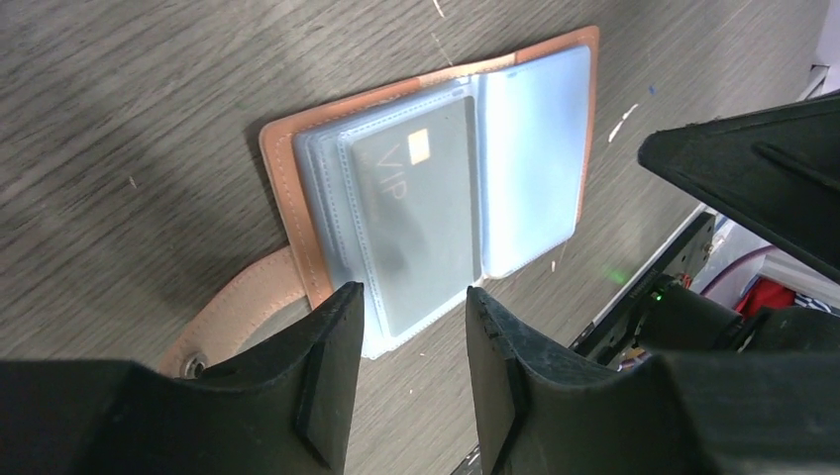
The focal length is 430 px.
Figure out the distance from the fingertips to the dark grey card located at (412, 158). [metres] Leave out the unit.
0.046

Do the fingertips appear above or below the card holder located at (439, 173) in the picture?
Below.

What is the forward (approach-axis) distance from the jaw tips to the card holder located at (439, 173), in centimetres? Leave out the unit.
3.8

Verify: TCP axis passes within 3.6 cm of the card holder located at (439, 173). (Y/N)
Y.

